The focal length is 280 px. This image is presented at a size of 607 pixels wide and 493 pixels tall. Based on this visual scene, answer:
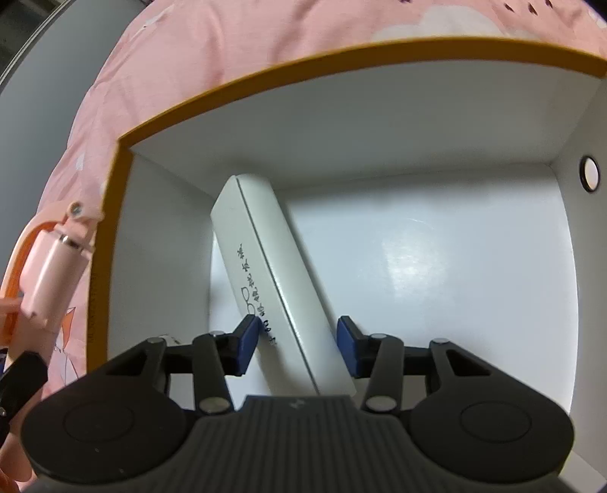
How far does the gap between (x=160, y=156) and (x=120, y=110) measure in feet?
0.479

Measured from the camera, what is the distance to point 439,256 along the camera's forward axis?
0.563ft

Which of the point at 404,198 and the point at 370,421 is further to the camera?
the point at 404,198

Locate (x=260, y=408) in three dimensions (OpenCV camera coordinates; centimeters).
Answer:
(-0.8, 3.3, 5.5)

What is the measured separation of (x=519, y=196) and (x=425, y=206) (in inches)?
2.87

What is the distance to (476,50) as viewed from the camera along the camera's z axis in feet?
0.253

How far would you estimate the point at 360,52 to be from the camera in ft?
0.314

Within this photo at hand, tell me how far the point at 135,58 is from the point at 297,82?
0.900 feet

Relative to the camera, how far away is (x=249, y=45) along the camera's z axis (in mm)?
196

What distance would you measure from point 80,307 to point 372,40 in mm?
417

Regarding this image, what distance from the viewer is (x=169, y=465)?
1.43 inches

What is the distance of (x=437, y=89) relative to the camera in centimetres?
10.7

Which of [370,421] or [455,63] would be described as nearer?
[370,421]

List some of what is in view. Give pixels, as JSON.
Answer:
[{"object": "pink stick", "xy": [53, 273]}]

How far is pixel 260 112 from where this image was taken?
0.451ft

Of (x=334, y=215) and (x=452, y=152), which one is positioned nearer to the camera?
(x=452, y=152)

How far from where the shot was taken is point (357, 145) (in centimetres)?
16.3

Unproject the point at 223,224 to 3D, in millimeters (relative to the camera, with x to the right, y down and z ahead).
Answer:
(-49, -19, 177)
